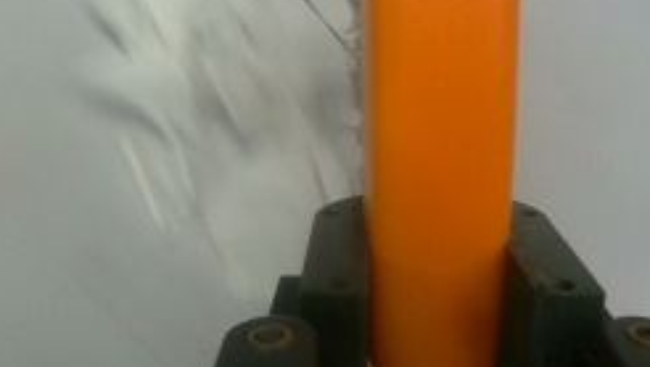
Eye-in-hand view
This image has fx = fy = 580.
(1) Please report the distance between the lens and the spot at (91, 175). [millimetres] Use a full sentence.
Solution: The picture puts the spot at (91, 175) at a depth of 200 millimeters.
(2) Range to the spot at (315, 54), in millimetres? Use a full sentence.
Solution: The picture puts the spot at (315, 54) at a depth of 199 millimeters.
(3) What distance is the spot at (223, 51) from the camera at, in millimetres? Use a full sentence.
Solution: The camera is separated from the spot at (223, 51) by 205 millimeters.
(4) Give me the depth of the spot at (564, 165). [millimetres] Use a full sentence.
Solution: By my estimate, the spot at (564, 165) is 177 millimeters from the camera.
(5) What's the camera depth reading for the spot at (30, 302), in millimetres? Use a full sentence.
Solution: The spot at (30, 302) has a depth from the camera of 192 millimeters.
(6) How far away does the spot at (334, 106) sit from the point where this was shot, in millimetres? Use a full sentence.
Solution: The spot at (334, 106) has a depth from the camera of 193 millimeters.
